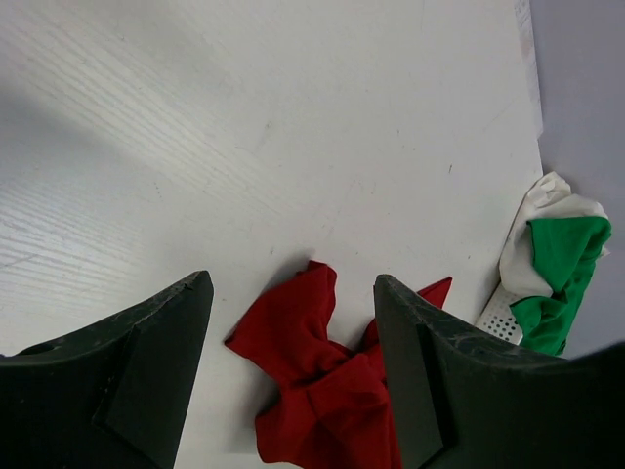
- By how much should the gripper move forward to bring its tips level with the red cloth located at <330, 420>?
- 25 mm
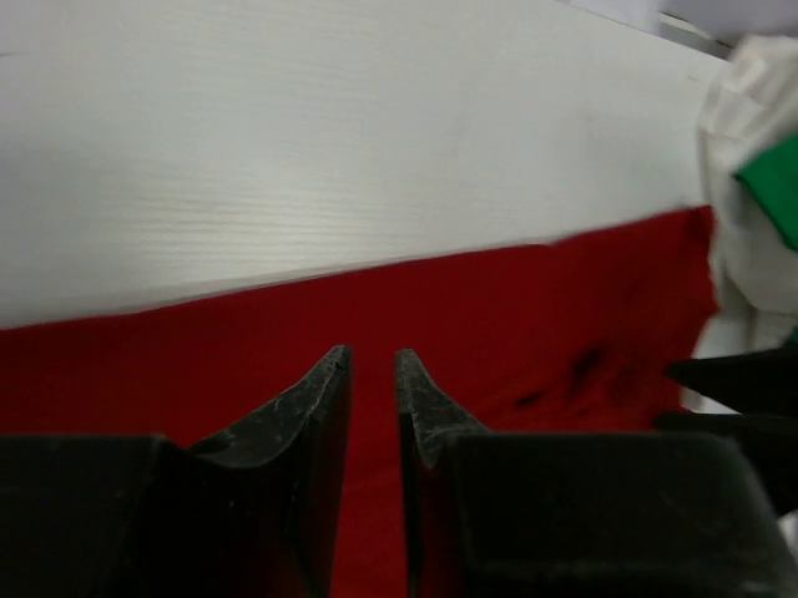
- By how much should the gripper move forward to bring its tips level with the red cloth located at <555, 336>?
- 110 mm
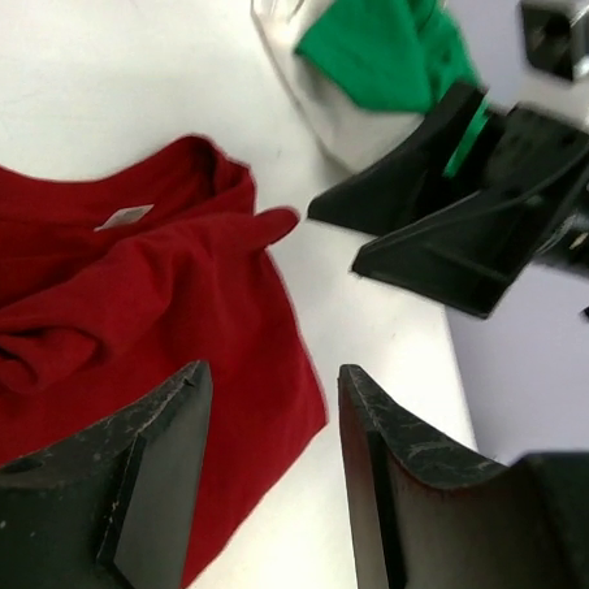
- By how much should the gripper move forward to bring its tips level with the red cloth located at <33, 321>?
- 35 mm
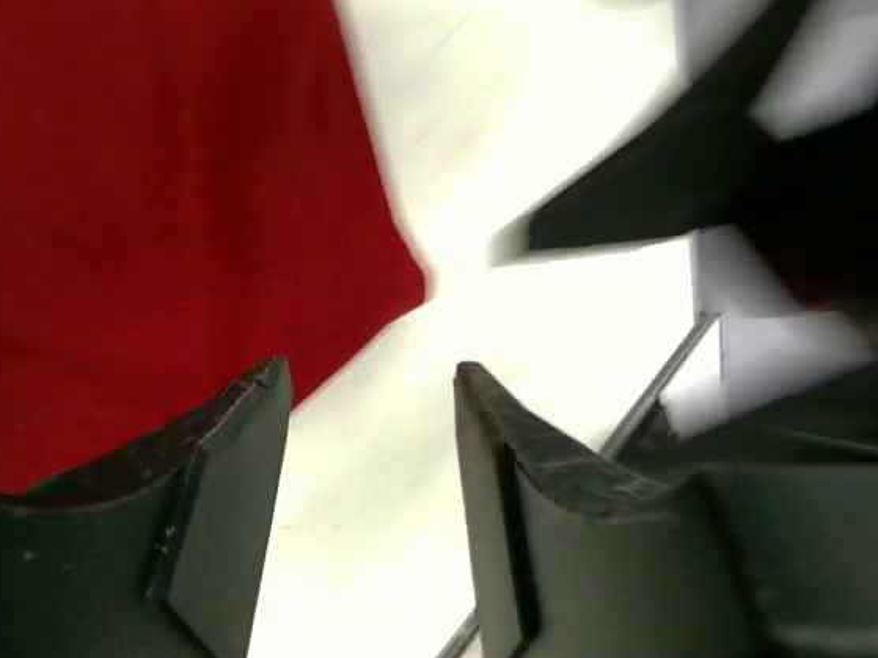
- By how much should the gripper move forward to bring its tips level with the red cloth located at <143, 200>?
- 75 mm
